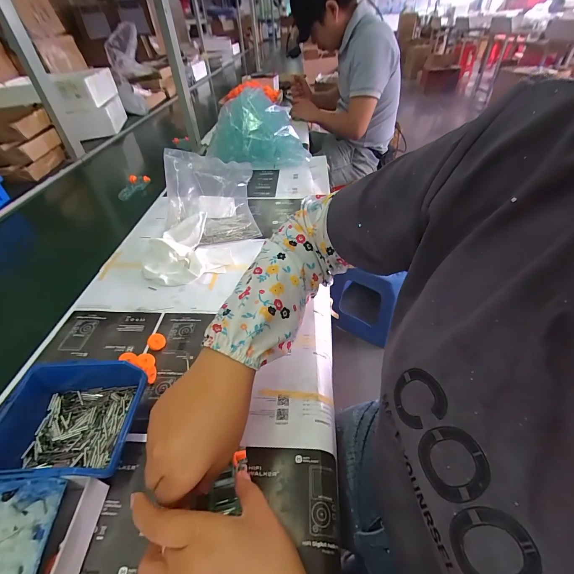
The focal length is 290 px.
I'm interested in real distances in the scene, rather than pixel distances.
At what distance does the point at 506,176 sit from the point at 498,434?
0.490ft

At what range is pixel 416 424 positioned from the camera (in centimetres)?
19.5

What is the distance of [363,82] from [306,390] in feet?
3.49

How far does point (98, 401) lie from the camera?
340 mm

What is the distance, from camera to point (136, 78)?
6.472ft

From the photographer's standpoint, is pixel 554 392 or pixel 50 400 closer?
pixel 554 392

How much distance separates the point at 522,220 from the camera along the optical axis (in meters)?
0.17

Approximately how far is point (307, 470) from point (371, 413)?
0.21 metres

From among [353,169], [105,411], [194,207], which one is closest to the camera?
[105,411]

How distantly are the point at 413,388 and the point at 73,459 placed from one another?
0.34 meters

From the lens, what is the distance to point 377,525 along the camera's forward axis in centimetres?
31.6

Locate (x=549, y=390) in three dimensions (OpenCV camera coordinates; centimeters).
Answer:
(12.5, 4.9, 14.0)

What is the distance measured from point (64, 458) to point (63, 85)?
1391mm

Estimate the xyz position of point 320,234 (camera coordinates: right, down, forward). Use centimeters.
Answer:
(3.7, -5.7, 32.0)

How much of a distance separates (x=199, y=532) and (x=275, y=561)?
5.6cm

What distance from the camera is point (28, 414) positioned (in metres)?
0.32

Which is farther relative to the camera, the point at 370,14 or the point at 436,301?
the point at 370,14

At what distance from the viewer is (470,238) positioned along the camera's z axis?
0.19 metres

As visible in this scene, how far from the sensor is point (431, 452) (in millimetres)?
185

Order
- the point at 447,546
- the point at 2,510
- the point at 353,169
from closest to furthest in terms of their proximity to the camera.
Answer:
1. the point at 447,546
2. the point at 2,510
3. the point at 353,169

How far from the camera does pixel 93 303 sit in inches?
18.97

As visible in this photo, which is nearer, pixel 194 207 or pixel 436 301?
pixel 436 301

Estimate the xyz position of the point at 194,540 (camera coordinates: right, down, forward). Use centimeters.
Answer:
(-6.4, 17.5, 20.2)
